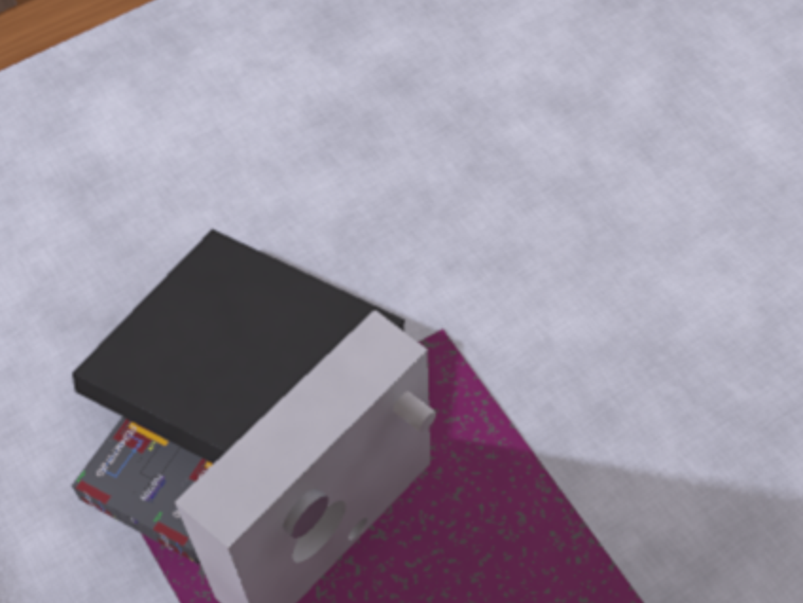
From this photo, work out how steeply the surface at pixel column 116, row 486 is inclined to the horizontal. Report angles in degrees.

0 deg

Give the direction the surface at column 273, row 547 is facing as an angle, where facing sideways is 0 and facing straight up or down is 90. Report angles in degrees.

0 deg

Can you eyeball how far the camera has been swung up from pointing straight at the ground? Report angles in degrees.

32 deg

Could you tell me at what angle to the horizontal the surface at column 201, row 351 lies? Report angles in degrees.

12 deg

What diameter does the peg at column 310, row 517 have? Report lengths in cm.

3 centimeters

